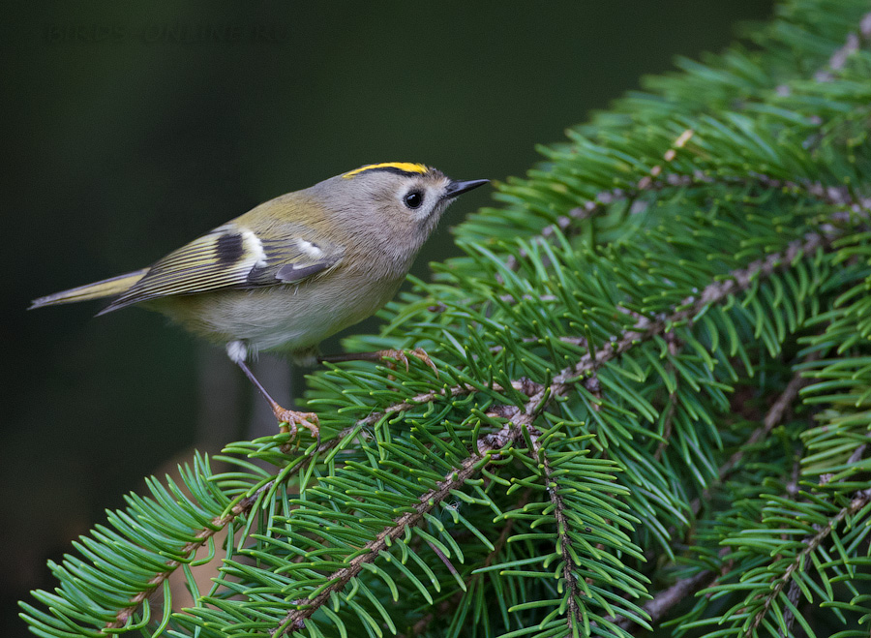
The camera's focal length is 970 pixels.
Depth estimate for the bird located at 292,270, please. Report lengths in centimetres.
16.7 centimetres
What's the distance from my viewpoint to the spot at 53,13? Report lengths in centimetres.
22.8 centimetres
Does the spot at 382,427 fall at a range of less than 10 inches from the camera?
Yes
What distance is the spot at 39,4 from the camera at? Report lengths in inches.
8.9 inches
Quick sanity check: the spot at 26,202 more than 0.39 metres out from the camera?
No
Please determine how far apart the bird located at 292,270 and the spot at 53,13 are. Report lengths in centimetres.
11.0 centimetres
